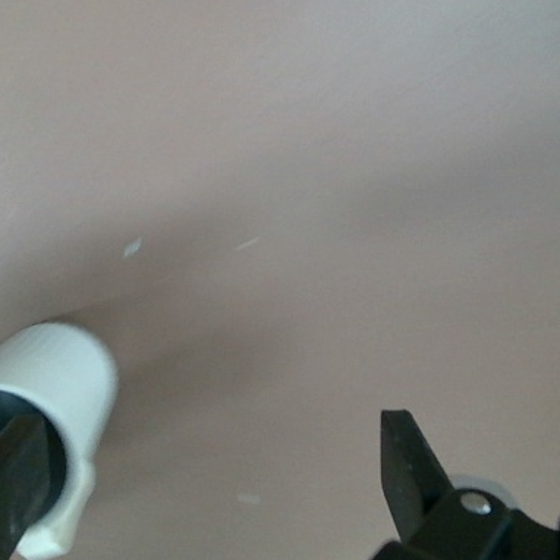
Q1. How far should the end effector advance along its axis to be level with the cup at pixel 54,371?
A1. 12.7 cm

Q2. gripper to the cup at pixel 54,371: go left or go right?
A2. left

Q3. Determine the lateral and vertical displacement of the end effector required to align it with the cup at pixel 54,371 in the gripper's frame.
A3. 9.1 cm left, then 3.5 cm down

